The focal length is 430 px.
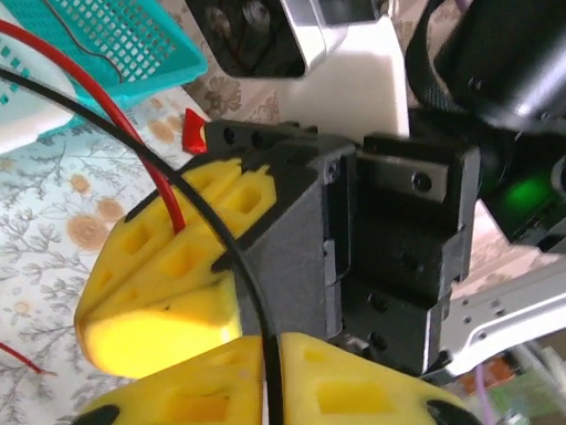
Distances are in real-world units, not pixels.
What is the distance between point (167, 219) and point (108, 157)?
38.0 centimetres

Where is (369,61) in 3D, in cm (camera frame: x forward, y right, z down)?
(12.9, 2.6, -4.6)

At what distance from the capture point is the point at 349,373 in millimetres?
74

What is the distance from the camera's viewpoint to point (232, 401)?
0.07 metres

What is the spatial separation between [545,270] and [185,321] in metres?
0.42

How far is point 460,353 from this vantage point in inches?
16.20

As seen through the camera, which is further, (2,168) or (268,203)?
(2,168)

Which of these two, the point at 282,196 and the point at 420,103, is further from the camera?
the point at 420,103

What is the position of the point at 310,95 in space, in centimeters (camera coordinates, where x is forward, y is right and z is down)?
(14.9, 0.9, -4.1)

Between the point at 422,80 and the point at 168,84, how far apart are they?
0.31 metres

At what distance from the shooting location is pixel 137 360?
0.10m

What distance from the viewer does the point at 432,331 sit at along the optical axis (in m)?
0.13

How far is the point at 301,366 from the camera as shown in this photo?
0.250 feet

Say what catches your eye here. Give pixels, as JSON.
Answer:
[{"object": "black cable", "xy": [266, 363]}]

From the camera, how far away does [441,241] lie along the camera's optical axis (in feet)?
0.39

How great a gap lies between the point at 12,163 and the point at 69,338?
16.5cm

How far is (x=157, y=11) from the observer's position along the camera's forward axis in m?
0.52

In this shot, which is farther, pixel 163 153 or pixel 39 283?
pixel 163 153
